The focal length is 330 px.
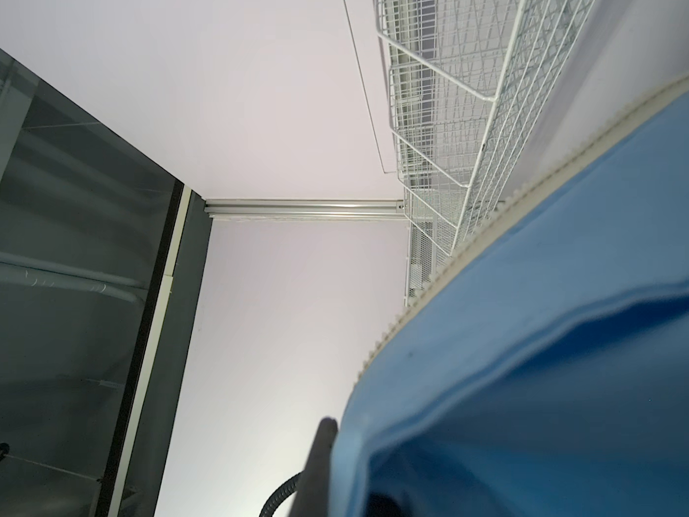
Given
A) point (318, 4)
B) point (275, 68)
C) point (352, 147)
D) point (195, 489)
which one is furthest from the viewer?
point (195, 489)

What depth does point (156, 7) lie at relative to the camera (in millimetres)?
367

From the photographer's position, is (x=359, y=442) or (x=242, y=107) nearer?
(x=359, y=442)

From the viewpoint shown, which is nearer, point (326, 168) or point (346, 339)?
point (326, 168)

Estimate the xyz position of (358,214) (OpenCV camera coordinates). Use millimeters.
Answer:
(35, -102, 785)

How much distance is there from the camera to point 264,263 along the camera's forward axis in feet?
2.750

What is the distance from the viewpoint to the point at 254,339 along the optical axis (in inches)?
31.39

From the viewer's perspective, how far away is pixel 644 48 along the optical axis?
0.352 m

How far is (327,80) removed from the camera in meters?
0.443

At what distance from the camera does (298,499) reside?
0.069 meters

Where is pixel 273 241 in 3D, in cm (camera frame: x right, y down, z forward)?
(-18.3, -4.4, 84.7)

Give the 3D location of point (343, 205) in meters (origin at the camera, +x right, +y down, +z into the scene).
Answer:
(-0.002, -0.122, 0.791)

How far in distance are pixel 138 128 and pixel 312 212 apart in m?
0.388

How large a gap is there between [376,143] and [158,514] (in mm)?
873

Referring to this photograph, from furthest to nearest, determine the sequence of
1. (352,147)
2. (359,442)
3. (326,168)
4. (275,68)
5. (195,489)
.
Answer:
(195,489) → (326,168) → (352,147) → (275,68) → (359,442)

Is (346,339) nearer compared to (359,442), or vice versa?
(359,442)

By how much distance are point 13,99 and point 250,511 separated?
2162mm

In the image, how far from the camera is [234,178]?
2.463 feet

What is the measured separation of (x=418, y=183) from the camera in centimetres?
61.1

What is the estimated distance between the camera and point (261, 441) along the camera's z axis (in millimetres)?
735

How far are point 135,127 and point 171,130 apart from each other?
6.8 centimetres

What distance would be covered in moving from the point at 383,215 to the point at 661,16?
522 mm

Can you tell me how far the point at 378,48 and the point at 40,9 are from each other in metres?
0.411
